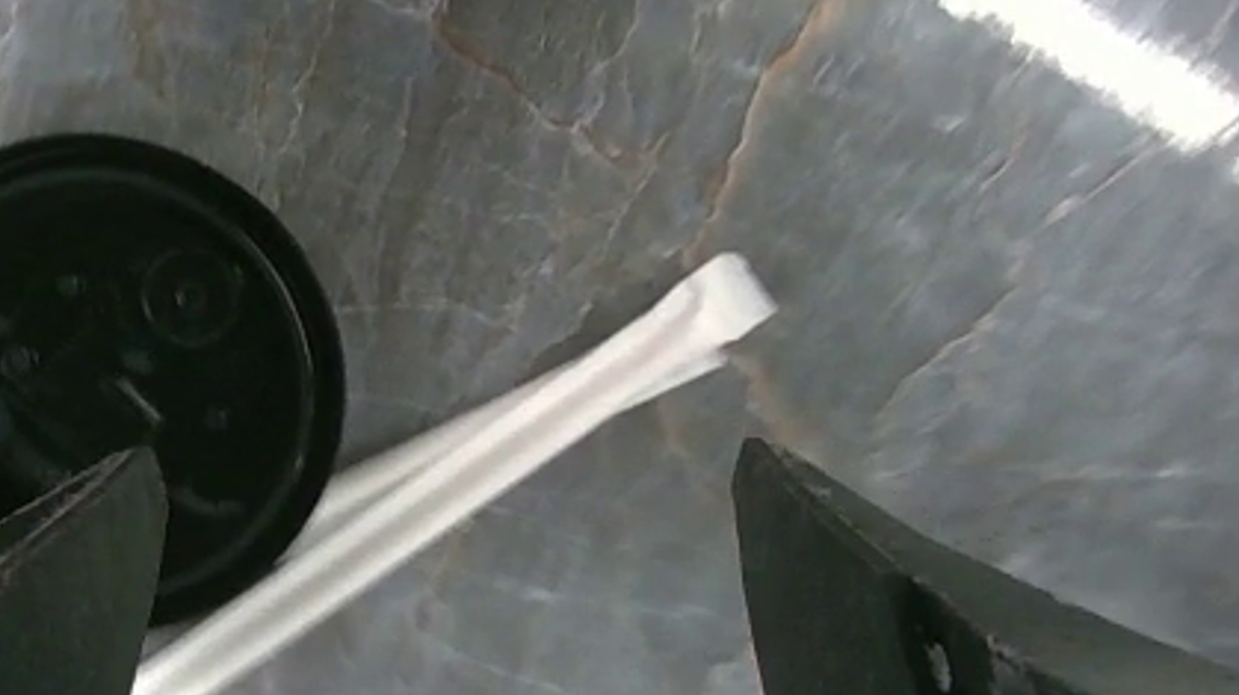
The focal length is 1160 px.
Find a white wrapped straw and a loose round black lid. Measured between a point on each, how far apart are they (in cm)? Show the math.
White wrapped straw: at (474, 456), depth ≈ 21.9 cm
Loose round black lid: at (93, 362), depth ≈ 22.2 cm
Difference in the image plane ≈ 7.5 cm
Depth difference = 22.2 - 21.9 = 0.3 cm
Total distance = √(difference in the image plane² + depth difference²) = √(7.5² + 0.3²) = 7.5 cm
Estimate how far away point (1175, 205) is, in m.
0.208
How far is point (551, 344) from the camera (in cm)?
22.1
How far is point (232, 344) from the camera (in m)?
0.220
